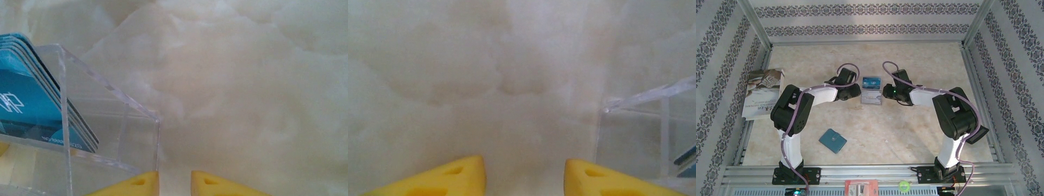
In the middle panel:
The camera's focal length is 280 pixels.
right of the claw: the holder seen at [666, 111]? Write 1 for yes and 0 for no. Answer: 1
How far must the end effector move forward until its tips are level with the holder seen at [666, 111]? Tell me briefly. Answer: The axial distance from the jaws to the holder seen at [666, 111] is 0.035 m.
